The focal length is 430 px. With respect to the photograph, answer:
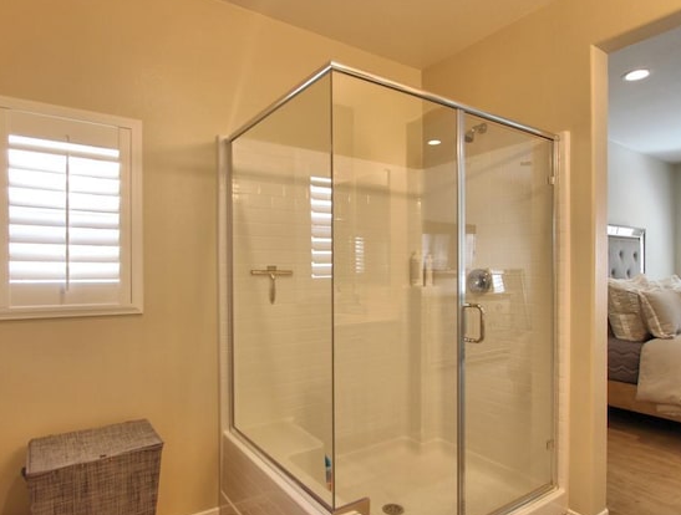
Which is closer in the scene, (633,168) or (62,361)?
(62,361)

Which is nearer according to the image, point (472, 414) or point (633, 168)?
point (472, 414)

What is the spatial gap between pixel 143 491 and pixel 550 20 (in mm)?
2866

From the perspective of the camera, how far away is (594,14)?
207 cm

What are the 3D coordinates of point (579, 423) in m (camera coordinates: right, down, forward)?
(1.15, 0.80, 2.09)

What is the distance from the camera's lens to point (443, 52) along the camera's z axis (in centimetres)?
279

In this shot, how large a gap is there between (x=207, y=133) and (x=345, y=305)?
1.11 meters

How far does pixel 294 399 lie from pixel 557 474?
1.36 meters

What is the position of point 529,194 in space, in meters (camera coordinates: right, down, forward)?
(0.99, -0.33, 2.30)

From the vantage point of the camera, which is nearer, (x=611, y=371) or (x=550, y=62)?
(x=550, y=62)

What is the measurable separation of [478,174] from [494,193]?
147 mm

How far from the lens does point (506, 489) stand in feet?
6.85

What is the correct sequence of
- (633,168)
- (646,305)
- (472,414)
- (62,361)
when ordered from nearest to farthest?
1. (62,361)
2. (472,414)
3. (646,305)
4. (633,168)

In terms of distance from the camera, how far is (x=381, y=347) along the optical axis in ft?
8.31

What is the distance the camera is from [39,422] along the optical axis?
173cm

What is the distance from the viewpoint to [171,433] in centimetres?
201

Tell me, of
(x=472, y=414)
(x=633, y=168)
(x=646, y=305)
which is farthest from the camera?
(x=633, y=168)

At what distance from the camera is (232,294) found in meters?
2.18

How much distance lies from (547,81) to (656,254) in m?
3.89

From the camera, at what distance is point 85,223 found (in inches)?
71.7

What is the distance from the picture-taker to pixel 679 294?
3.47 meters

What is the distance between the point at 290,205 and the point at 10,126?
3.95ft

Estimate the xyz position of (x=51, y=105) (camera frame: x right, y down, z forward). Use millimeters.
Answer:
(-1203, -634, 1784)
